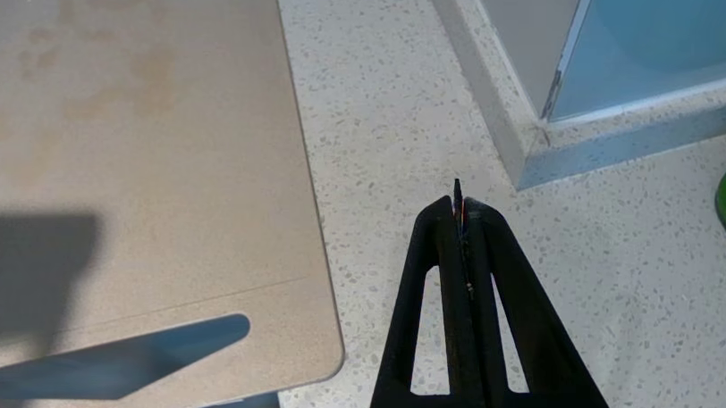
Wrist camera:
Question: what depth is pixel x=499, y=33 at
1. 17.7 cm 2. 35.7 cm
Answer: 2.

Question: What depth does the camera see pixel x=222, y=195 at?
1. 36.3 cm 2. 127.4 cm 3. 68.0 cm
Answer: 1.

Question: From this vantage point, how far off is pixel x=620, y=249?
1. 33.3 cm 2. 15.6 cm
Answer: 1.

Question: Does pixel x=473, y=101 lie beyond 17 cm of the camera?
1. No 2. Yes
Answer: 2.

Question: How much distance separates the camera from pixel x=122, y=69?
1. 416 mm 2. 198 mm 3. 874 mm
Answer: 1.

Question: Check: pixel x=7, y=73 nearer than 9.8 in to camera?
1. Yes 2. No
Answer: 2.

